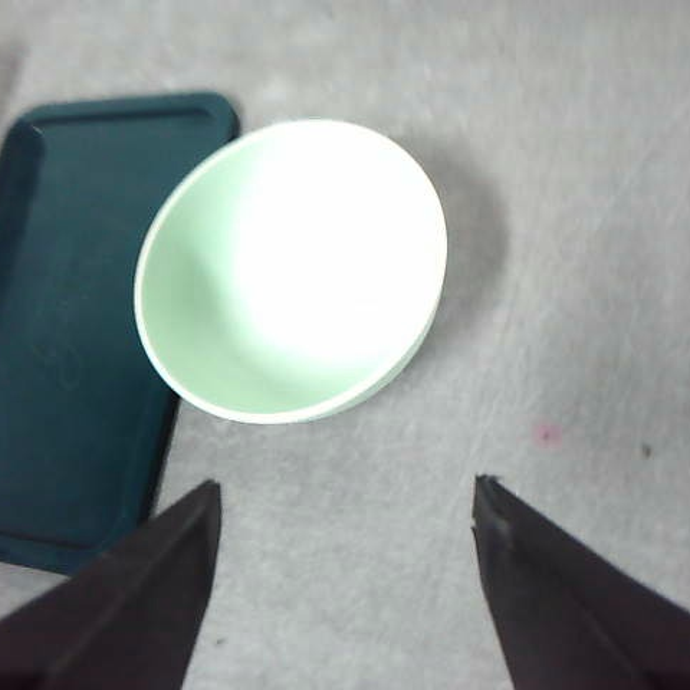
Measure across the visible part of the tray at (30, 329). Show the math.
Physical size ≈ 26.5 cm
Edge pixels: (0, 560), (117, 99)
Size in the image = √((117 − 0)² + (560 − 99)²) = 476 px
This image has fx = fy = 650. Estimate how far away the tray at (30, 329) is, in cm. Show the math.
Distance = focal length × physical size / size in the image = 650 × 26.5 / 476 = 36.2 cm
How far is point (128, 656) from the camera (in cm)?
8.3
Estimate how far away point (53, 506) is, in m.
0.319
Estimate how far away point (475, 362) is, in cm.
28.7
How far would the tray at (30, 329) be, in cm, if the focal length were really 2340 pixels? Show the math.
Distance = focal length × physical size / size in the image = 2340 × 26.5 / 476 = 130.3 cm
